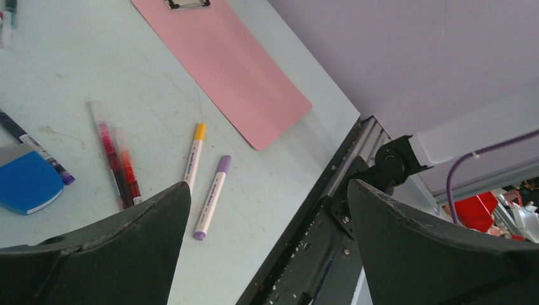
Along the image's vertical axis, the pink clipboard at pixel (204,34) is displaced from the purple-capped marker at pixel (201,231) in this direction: up.
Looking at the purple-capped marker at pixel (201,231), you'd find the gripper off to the right in this shot.
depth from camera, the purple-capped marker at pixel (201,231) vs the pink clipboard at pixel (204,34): closer
